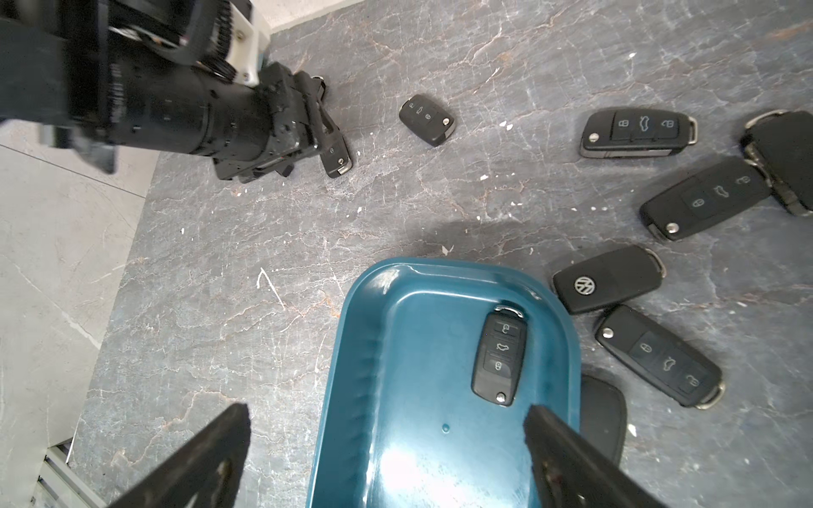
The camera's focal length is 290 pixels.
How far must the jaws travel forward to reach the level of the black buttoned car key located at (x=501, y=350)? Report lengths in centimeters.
Approx. 10.4 centimeters
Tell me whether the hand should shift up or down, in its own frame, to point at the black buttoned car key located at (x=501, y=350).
Down
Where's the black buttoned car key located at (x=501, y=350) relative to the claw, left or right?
Right
